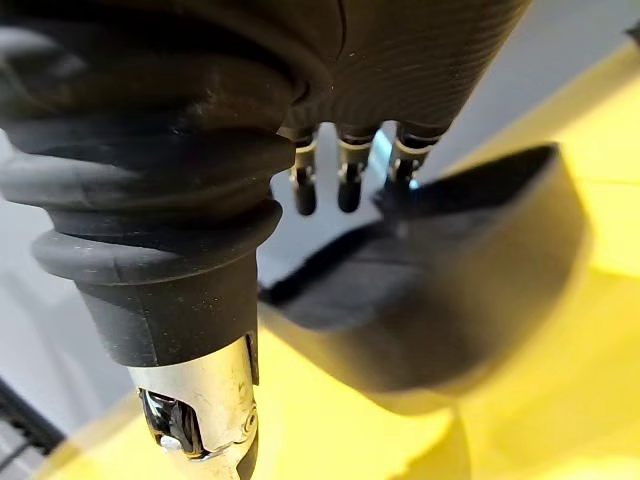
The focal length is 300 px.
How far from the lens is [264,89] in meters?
0.057

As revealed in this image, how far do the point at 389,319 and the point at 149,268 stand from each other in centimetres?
8.2

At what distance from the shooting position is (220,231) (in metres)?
0.065

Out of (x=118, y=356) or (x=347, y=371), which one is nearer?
(x=118, y=356)

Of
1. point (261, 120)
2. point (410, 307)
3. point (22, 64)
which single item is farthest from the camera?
point (410, 307)

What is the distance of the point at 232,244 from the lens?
0.066 metres

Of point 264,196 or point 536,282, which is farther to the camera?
point 536,282

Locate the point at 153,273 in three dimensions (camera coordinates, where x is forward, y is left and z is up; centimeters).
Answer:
(6.0, 3.2, -0.4)

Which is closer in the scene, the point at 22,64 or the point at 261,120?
the point at 22,64

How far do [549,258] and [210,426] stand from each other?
0.160 metres

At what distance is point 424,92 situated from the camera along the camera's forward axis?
81 mm

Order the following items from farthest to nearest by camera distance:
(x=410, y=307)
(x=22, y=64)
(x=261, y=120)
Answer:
(x=410, y=307) → (x=261, y=120) → (x=22, y=64)

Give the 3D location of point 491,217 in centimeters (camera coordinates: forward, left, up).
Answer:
(13.0, -7.7, 1.5)

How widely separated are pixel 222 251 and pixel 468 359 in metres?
0.122

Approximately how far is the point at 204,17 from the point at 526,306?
171 millimetres

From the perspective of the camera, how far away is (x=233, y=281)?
77 millimetres

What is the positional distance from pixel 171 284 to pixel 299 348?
7.5 cm

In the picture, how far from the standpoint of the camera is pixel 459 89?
8.1 cm

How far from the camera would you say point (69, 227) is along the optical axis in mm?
61

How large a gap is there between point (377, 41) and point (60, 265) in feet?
0.265

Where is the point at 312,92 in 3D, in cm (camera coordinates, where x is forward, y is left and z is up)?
(6.8, 0.0, 3.6)

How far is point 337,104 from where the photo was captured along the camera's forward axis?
0.088 meters

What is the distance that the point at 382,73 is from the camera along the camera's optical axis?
0.240 feet
